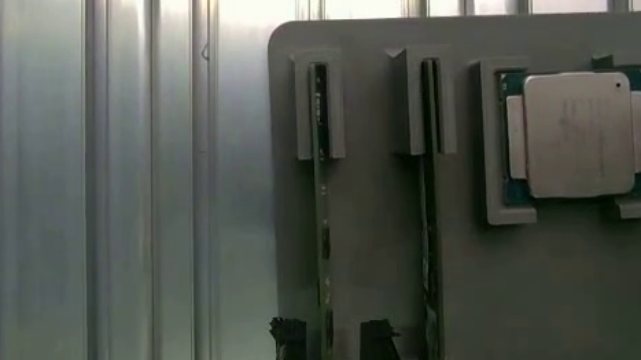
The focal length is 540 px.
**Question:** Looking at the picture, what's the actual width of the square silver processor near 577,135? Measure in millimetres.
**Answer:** The square silver processor near 577,135: about 37 mm.

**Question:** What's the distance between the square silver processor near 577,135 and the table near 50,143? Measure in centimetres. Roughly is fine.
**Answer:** Roughly 19 cm.

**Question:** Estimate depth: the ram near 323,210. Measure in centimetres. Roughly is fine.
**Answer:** I'd say 18 cm.

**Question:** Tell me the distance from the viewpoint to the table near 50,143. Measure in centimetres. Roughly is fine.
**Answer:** 20 cm, roughly.

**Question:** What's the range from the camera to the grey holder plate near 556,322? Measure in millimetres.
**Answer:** Somewhere near 196 mm.

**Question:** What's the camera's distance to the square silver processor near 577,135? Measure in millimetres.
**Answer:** 184 mm.

